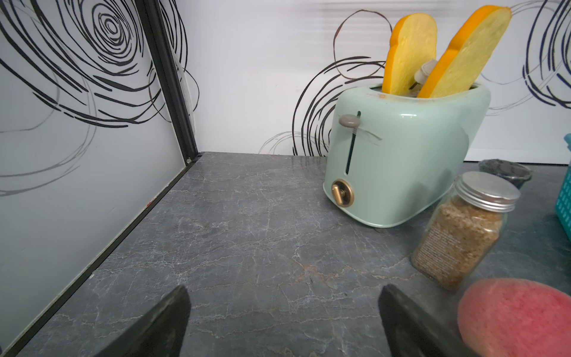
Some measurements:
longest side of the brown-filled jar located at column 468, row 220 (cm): 11.7
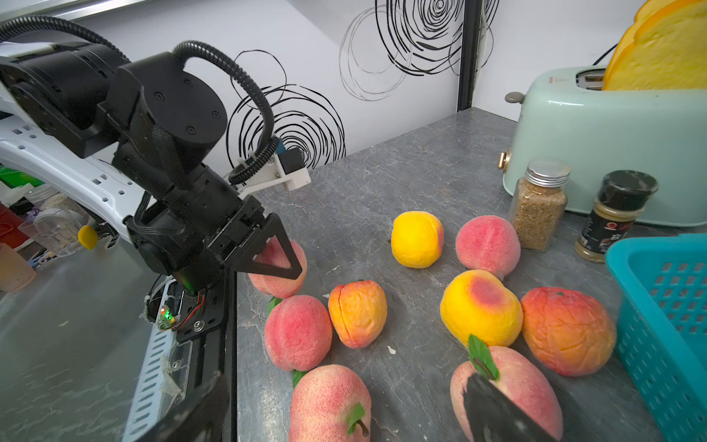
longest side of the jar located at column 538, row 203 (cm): 11.3
